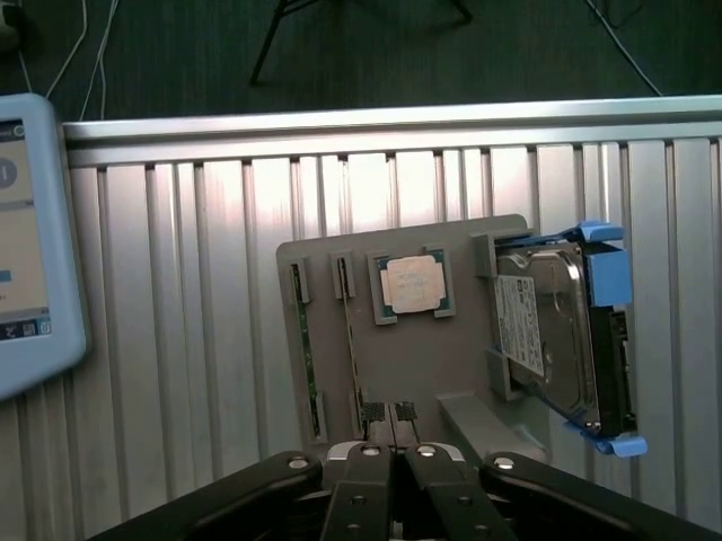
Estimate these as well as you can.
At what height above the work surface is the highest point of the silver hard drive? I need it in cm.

15.2 centimeters

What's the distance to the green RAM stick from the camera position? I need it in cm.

34.5 centimeters

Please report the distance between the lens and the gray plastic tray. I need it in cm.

36.5 centimeters

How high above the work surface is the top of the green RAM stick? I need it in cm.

3.0 centimeters

